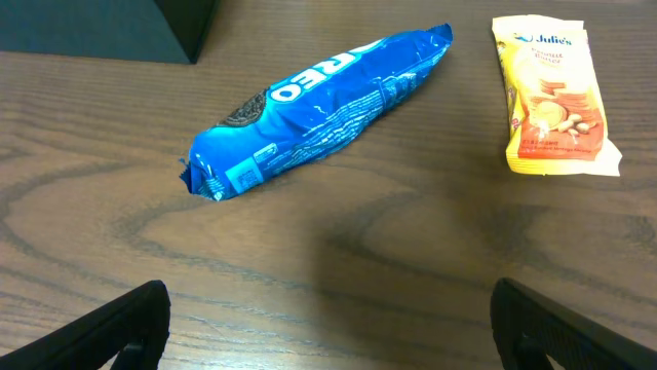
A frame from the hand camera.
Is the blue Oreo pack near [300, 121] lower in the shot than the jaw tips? No.
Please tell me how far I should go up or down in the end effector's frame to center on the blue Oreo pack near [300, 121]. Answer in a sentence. The up/down move of the end effector in its own frame that lines it up with the blue Oreo pack near [300, 121] is 24 mm up.
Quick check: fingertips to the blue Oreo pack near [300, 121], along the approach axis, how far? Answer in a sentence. The approach depth from the fingertips to the blue Oreo pack near [300, 121] is about 118 mm.
